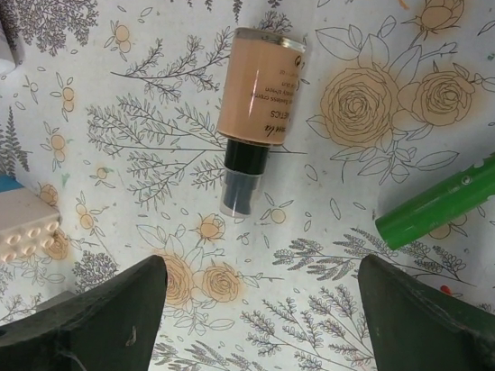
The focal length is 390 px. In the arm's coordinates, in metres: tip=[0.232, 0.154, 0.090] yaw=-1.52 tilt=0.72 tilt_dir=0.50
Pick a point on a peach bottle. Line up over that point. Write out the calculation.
Peach bottle: pixel (267, 54)
Going straight down, the gripper lands at: (316, 211)
Offset right in the image ≈ -0.016 m
Offset up in the image ≈ 0.082 m
Image right, in the arm's axes = (cos(yaw), sin(yaw)) = (cos(-1.52), sin(-1.52)) = (0.051, -0.999)
Image up, in the arm's axes = (-sin(yaw), cos(yaw)) = (0.999, 0.051)
Move = offset right × image right + offset up × image up = -0.016 × (0.051, -0.999) + 0.082 × (0.999, 0.051) = (0.081, 0.020) m
New position = tip + move = (0.232, 0.154) + (0.081, 0.020) = (0.313, 0.174) m
Distance to move = √(0.081² + 0.020²) = 0.083 m
Lined up before moving (within 0.02 m)? 0.083 ≥ 0.02, so no
